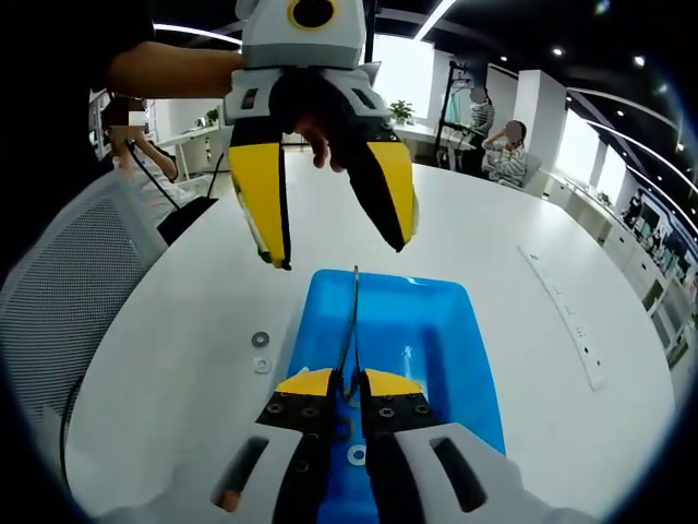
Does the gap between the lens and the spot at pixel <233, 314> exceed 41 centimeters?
nope
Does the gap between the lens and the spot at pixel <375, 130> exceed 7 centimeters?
yep
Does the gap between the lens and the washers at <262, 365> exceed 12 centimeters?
yep
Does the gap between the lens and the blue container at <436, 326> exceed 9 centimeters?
yep
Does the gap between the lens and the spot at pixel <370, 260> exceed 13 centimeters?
yep
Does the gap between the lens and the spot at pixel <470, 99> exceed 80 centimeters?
yep
